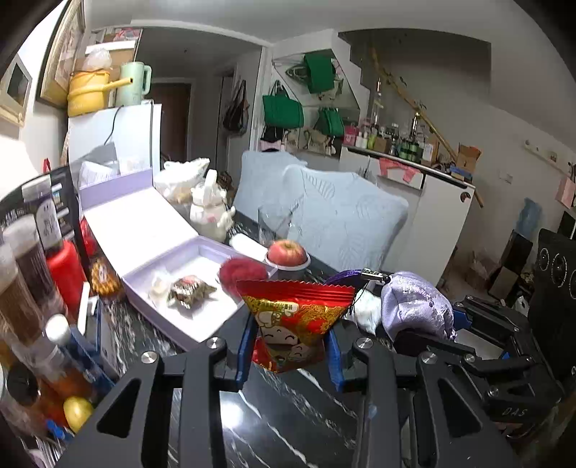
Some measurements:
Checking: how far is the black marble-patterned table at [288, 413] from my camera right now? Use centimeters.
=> The depth is 23.0 centimeters.
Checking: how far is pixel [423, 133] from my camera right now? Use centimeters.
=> The depth is 150.7 centimeters.
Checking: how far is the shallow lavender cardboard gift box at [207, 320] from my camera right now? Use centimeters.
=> The depth is 35.4 centimeters.
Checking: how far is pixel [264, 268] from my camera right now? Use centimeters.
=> The depth is 41.0 centimeters.
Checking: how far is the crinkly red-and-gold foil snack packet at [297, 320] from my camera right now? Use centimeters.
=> The depth is 8.8 centimeters.
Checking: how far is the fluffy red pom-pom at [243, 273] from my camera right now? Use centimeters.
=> The depth is 38.7 centimeters.
